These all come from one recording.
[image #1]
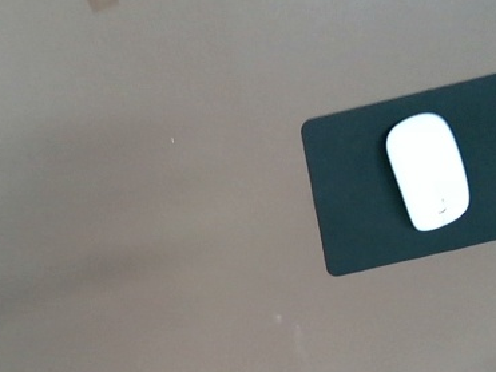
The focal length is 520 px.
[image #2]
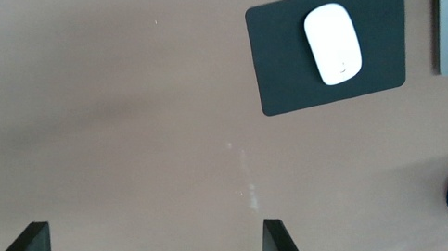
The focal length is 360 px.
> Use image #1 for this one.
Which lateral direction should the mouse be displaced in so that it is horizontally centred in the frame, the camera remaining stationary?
Left.
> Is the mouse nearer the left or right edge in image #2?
Right.
